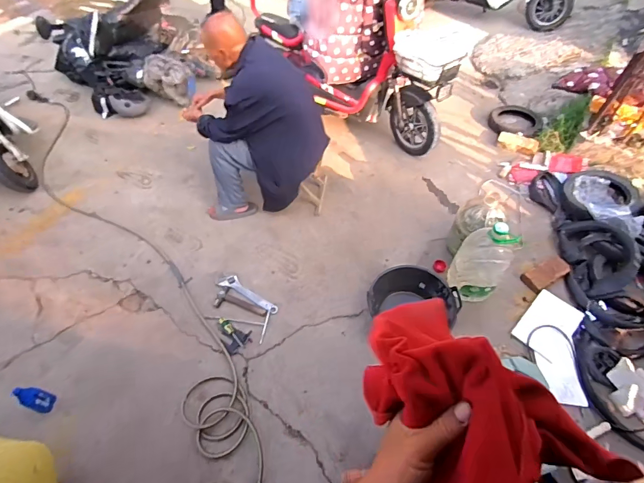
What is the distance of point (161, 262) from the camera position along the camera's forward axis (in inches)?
73.26

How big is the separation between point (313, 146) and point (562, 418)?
5.305 ft

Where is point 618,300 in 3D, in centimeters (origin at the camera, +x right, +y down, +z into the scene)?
(132.0, 26.2, 164.9)

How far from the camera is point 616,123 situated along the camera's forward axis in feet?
6.511

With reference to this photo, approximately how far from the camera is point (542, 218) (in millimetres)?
1936

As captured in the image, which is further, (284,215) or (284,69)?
(284,215)

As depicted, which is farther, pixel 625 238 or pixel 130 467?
pixel 625 238

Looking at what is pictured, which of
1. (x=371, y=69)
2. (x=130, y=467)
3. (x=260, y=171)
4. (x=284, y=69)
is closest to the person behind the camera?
(x=130, y=467)

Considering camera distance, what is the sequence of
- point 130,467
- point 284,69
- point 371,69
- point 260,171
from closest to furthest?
1. point 130,467
2. point 284,69
3. point 260,171
4. point 371,69

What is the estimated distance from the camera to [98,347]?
1.589m

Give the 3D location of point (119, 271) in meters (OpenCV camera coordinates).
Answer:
(-0.960, 0.142, 1.843)

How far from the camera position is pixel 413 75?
1.872 metres

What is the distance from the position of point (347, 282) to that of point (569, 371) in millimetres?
995

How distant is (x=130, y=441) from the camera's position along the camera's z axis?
1396mm

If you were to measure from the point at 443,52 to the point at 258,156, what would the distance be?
3.323 ft

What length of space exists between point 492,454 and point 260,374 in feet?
4.307

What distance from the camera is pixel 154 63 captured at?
2.438 m

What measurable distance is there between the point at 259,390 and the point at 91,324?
0.799 meters

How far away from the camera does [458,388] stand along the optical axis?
348 millimetres

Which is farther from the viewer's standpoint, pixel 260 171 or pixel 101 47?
pixel 101 47

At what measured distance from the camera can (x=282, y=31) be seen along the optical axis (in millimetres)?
2276

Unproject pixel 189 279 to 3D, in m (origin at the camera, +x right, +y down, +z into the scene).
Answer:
(-0.617, 0.177, 1.805)

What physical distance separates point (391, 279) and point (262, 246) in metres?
0.661
